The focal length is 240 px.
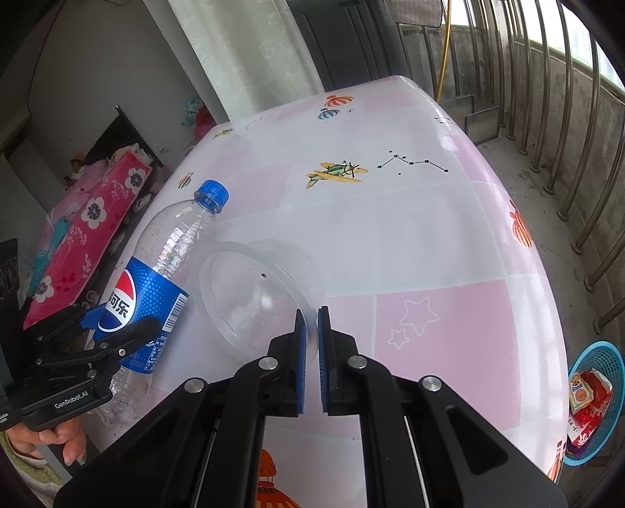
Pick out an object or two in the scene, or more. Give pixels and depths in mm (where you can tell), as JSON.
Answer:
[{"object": "blue basket", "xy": [598, 360]}, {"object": "table", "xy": [430, 242], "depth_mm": 164}, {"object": "clear plastic cup", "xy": [250, 297]}]

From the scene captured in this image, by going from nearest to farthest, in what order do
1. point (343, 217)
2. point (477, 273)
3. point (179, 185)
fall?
point (477, 273), point (343, 217), point (179, 185)

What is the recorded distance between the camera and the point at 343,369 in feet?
0.248

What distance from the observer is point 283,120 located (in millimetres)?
428

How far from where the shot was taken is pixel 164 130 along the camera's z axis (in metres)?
1.554

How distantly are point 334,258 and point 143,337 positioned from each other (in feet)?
0.504

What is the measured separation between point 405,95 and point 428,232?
339mm

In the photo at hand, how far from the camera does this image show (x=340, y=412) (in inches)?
2.51

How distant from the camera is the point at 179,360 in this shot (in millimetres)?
175

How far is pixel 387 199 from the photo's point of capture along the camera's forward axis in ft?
0.674

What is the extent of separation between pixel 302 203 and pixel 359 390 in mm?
201

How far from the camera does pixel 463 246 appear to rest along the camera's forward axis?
5.97 inches

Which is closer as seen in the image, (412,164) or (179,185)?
(412,164)

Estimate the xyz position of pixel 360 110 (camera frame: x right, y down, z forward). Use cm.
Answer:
(8.6, -25.0, 35.0)

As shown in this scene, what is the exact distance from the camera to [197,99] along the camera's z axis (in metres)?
1.130

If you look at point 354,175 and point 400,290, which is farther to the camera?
point 354,175

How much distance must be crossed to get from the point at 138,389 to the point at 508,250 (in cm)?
31.5

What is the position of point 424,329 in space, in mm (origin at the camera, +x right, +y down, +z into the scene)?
(70, 45, 131)
